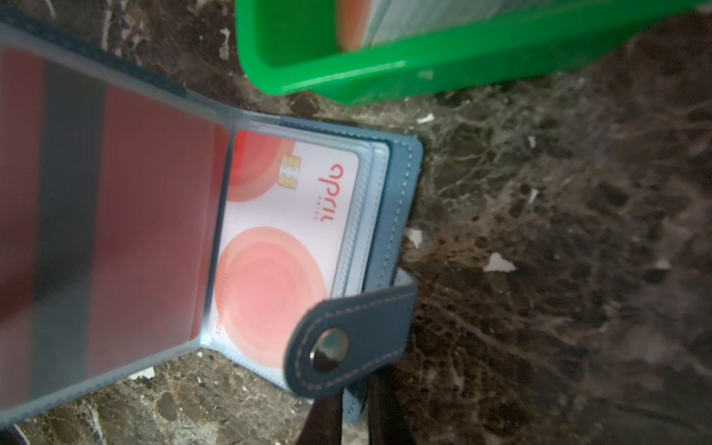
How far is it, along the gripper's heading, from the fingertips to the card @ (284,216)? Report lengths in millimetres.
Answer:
About 22 mm
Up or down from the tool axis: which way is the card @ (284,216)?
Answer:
Up
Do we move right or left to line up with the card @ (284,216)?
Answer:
Left
